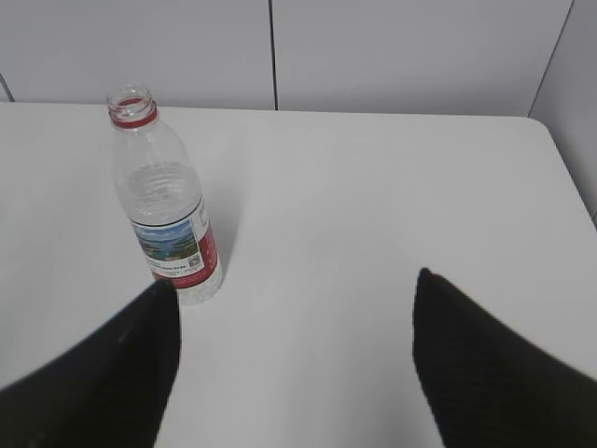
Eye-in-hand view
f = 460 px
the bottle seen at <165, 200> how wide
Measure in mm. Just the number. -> 61
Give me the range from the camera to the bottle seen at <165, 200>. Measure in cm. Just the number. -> 35.1
